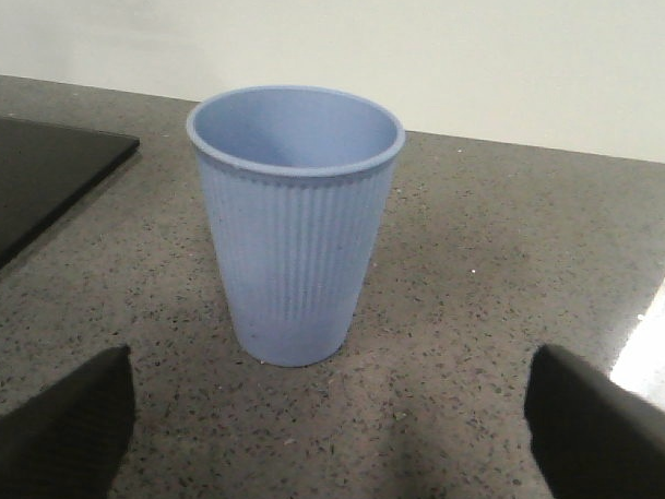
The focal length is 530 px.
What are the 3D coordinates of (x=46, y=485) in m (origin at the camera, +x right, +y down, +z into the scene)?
(-0.039, 0.032, 0.074)

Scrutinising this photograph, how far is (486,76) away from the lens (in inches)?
17.69

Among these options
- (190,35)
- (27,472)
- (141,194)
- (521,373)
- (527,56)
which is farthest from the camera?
(190,35)

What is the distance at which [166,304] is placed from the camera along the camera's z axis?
10.78 inches

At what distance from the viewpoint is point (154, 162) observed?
40.0cm

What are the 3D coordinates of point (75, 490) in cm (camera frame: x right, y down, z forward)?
(-3.8, 3.6, 8.1)

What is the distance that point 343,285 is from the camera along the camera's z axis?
0.213m

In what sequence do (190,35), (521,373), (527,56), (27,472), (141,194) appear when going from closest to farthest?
(27,472) → (521,373) → (141,194) → (527,56) → (190,35)

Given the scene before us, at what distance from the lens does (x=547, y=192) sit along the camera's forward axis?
39.9 cm

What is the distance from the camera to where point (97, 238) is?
316mm

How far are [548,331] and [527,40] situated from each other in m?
0.263

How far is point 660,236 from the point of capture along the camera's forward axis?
361 mm

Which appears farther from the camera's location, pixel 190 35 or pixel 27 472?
pixel 190 35

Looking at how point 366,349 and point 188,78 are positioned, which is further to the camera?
point 188,78

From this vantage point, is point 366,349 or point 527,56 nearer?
point 366,349

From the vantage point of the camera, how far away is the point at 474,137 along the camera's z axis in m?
0.480

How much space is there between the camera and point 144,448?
20.8cm

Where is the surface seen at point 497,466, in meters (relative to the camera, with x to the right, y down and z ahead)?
(0.064, 0.085, 0.211)

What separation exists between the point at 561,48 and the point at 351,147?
0.284 metres

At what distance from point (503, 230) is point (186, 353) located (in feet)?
0.717

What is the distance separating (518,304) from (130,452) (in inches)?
8.00

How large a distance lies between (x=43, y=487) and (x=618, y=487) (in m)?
0.080

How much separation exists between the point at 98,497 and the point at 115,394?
0.016 m
